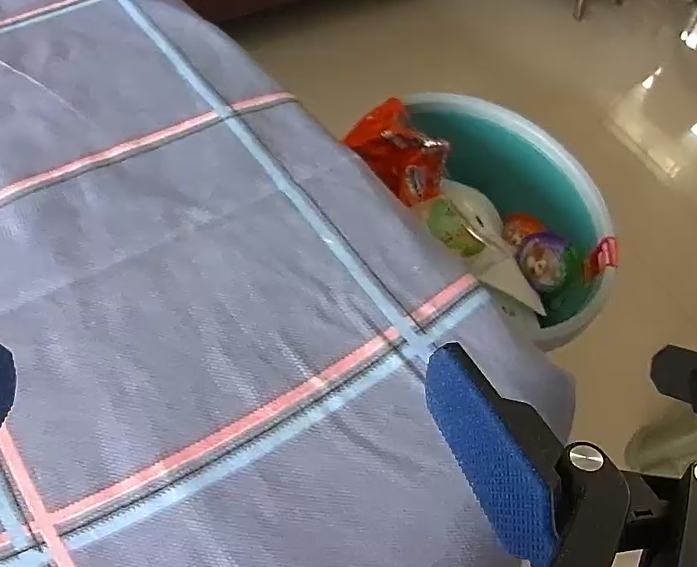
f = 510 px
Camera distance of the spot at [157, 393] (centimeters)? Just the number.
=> 17.8
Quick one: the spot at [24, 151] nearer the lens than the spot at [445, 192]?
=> Yep.
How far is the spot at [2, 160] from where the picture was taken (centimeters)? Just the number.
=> 20.7
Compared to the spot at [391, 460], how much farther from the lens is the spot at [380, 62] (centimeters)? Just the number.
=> 96.7
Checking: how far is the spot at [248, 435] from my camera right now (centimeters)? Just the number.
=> 18.1
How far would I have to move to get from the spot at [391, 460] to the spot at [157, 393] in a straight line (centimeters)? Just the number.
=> 9.2
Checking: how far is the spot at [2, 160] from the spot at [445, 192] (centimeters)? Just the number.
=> 34.4
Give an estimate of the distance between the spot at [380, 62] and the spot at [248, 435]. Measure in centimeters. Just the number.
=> 114.2
